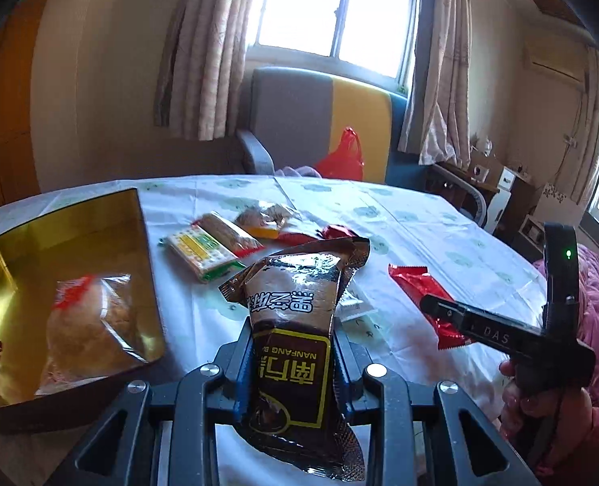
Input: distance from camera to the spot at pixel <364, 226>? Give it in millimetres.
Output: Around 411 mm.
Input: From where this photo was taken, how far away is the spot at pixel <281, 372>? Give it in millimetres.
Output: It's about 83 mm away.
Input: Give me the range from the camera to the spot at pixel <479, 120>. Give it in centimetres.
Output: 168.0 cm from the camera.
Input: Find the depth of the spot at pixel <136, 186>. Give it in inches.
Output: It's 15.8 in away.
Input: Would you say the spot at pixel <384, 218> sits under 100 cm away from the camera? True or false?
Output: true
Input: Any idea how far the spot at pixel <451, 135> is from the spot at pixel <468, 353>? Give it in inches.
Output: Roughly 66.7 in.
